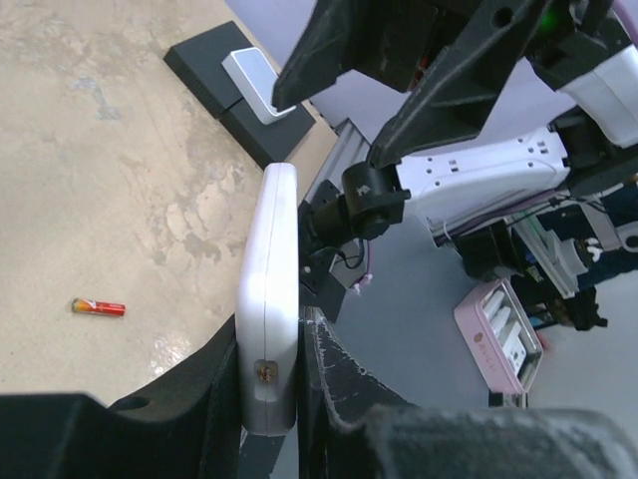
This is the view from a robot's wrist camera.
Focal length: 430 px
The nearer to the camera, of pixel (622, 261) and pixel (284, 431), is pixel (284, 431).
Comparing pixel (59, 135) and pixel (542, 138), the more distant object is pixel (542, 138).
distance from pixel (59, 135) to pixel (622, 261) is roughly 172.3 centimetres
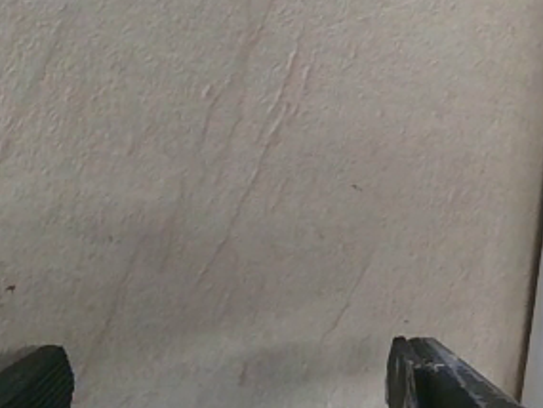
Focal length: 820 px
The nearer to the camera, of pixel (189, 149) and pixel (511, 187), is pixel (189, 149).
Comparing pixel (385, 178) and pixel (420, 359), the more distant object is pixel (385, 178).
distance from pixel (119, 330) to pixel (330, 134) is roughly 5.5 centimetres
